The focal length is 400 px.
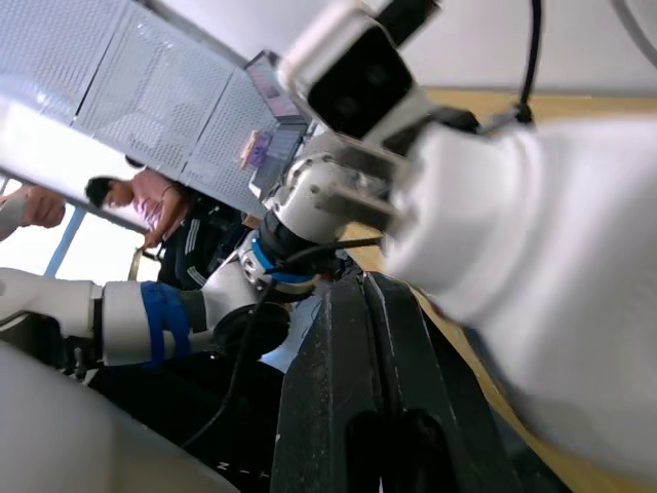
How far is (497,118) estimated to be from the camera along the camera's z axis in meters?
0.171

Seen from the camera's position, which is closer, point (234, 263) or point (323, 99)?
point (323, 99)

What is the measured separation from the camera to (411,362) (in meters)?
0.064

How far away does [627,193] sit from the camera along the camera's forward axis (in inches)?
3.32

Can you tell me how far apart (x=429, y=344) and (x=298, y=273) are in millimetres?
258

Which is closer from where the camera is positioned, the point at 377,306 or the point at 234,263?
the point at 377,306

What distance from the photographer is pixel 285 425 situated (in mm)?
64

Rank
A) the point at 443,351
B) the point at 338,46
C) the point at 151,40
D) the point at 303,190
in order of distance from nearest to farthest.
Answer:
1. the point at 443,351
2. the point at 338,46
3. the point at 303,190
4. the point at 151,40

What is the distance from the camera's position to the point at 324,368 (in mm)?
66

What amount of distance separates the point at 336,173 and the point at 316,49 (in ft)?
0.394

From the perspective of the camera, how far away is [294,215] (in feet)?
0.938

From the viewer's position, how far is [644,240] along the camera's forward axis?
0.085 m

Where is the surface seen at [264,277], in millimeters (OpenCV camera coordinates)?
(-52, 23, 321)

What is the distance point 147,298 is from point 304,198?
0.500 ft

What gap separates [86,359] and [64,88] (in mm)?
1227

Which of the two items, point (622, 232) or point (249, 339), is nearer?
point (622, 232)

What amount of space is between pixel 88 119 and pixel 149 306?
47.30 inches

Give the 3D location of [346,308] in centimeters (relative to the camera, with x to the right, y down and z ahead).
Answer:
(0.3, 1.1, 7.7)

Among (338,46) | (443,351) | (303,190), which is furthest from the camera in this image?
(303,190)

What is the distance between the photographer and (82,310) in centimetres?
29.6

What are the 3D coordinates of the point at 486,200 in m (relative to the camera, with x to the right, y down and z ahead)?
(0.029, -0.009, 0.073)

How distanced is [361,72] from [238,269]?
21.7 cm

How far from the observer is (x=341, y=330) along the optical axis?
72 millimetres
